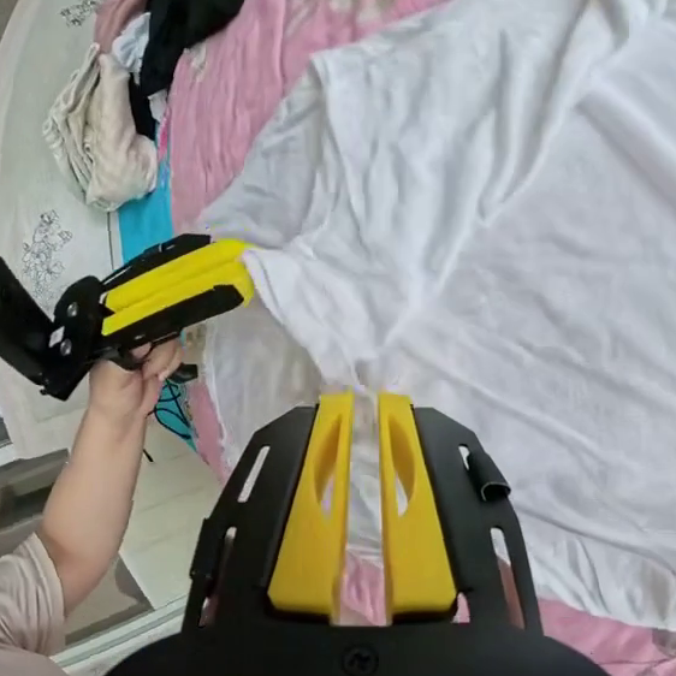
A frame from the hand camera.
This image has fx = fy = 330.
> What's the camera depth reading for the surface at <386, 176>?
About 18.5 centimeters.
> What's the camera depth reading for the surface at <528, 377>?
About 14.1 centimeters.
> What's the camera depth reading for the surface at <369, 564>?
About 25.7 centimeters.
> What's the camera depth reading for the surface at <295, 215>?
About 25.4 centimeters.
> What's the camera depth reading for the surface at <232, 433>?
About 41.5 centimeters.
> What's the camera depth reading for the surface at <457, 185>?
About 15.6 centimeters.
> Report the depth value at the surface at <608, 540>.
Close to 10.6 centimeters.
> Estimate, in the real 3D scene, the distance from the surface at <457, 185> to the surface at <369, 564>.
About 30.1 centimeters apart.
